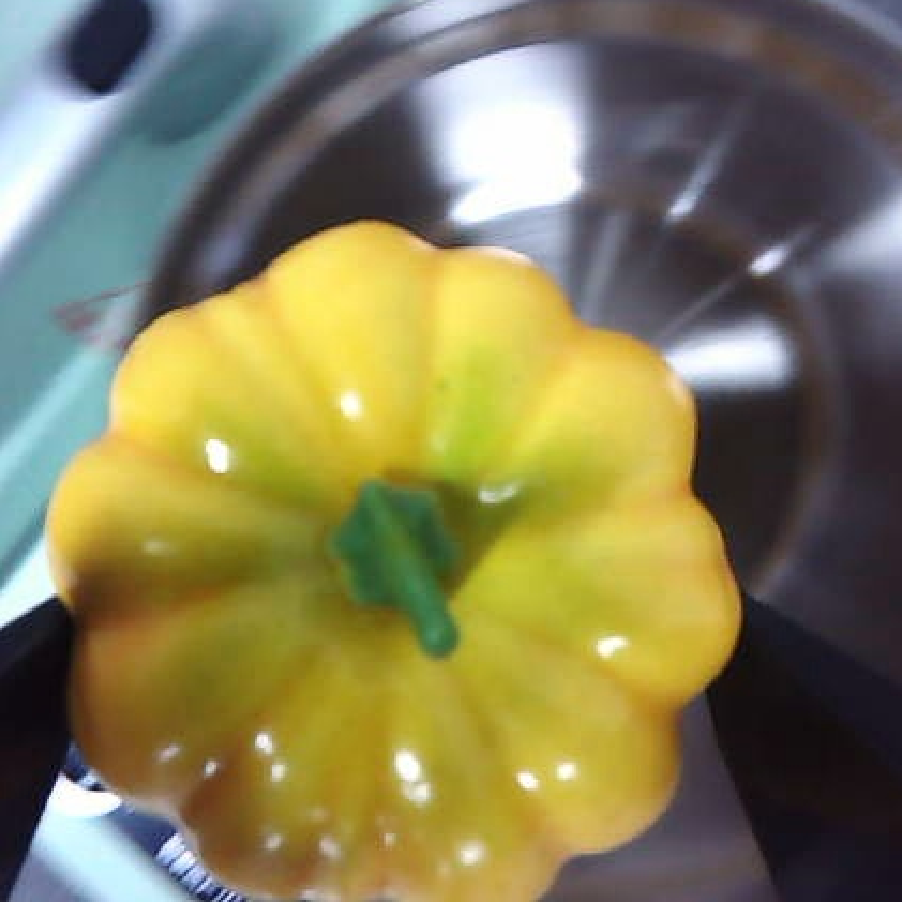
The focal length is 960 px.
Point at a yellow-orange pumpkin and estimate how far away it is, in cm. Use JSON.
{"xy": [397, 558], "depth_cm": 8.3}
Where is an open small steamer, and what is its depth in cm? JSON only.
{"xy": [847, 303], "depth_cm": 17.9}
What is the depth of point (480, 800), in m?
0.086
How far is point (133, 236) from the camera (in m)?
0.216
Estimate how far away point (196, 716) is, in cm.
8.8
